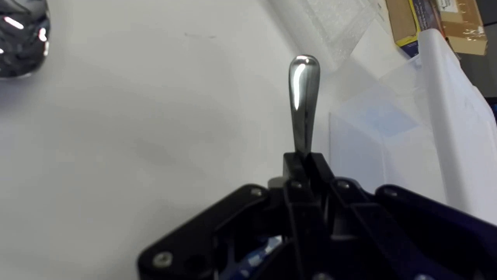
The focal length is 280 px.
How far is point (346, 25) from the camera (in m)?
0.373
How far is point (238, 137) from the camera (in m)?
0.234
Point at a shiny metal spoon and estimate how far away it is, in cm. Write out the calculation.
Pixel: (304, 66)
Endpoints: (290, 106), (316, 107)
Size in the image = √((316 - 290)² + (107 - 106)²) = 26 px
Actual size ≈ 1.6 cm
Distance = focal length × actual size / size in the image = 280 × 1.6 / 26 = 17.2 cm
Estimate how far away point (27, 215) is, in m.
0.133
